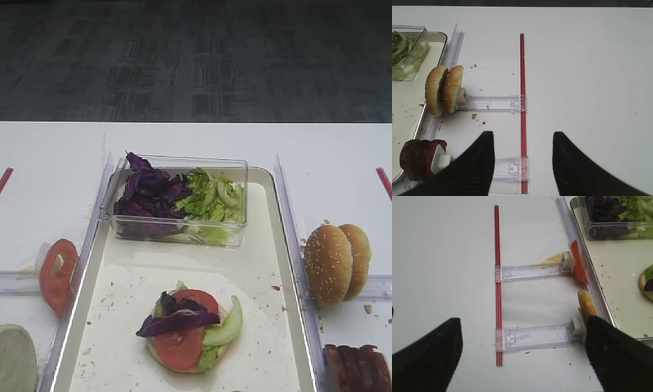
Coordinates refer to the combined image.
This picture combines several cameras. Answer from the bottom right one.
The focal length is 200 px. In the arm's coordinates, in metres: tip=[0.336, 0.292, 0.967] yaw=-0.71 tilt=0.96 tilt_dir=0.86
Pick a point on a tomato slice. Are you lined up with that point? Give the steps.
Tomato slice: pixel (578, 265)
Spot straight below the gripper: (522, 383)
Error right in the image ≈ 0.104 m
Error up in the image ≈ 0.186 m
Image right, in the arm's axes = (cos(yaw), sin(yaw)) = (cos(-0.71), sin(-0.71)) = (0.758, -0.652)
Image up, in the arm's axes = (-sin(yaw), cos(yaw)) = (0.652, 0.758)
Move = error right × image right + error up × image up = 0.104 × (0.758, -0.652) + 0.186 × (0.652, 0.758) = (0.200, 0.073) m
New position = tip + move = (0.336, 0.292) + (0.200, 0.073) = (0.536, 0.365) m
Distance to move = √(0.200² + 0.073²) = 0.213 m
Lined up (within 0.02 m)? 0.213 ≥ 0.02, so no
